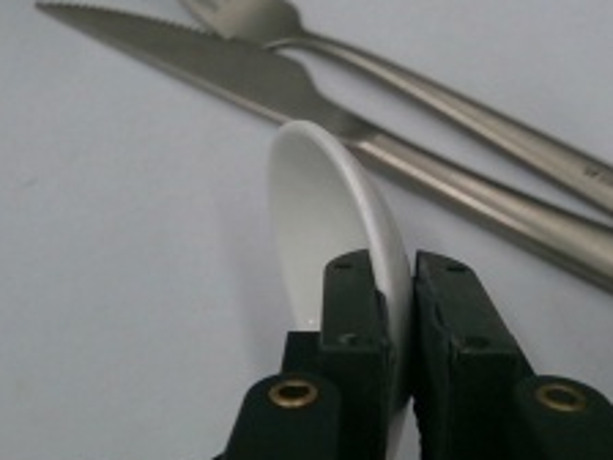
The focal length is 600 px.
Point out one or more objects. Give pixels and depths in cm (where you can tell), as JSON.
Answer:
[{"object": "knife", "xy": [302, 91], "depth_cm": 17.0}, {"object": "white spoon", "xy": [335, 201]}]

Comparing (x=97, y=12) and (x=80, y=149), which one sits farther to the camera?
(x=97, y=12)

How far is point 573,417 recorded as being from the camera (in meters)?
0.062

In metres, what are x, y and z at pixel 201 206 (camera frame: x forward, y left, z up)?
(0.160, 0.028, 0.006)

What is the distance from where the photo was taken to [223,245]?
15.4cm

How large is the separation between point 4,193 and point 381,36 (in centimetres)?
11.8

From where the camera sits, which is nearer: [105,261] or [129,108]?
[105,261]

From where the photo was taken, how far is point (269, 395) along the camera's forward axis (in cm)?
6.7

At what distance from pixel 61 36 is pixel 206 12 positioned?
48 millimetres

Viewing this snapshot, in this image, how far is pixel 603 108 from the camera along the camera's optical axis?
0.525ft

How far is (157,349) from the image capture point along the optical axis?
143mm

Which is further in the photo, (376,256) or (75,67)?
(75,67)

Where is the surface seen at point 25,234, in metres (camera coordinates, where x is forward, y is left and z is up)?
(0.163, 0.075, -0.001)

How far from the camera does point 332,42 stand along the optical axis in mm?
178

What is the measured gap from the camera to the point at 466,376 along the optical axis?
0.070 meters

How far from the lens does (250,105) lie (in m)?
0.170

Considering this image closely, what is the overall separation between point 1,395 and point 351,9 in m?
0.146

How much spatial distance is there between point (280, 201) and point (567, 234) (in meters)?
0.071
